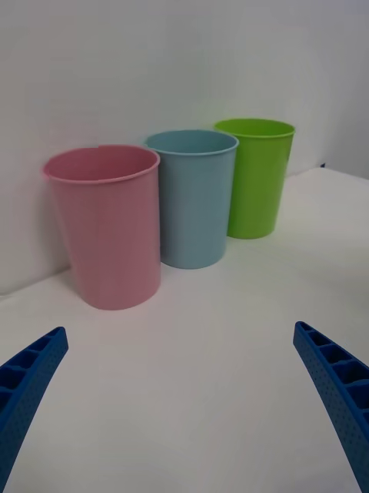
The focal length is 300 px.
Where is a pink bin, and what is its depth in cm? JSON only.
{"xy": [107, 227], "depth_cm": 40.7}
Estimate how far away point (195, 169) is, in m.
0.467
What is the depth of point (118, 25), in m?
0.449
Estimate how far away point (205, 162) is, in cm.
46.3
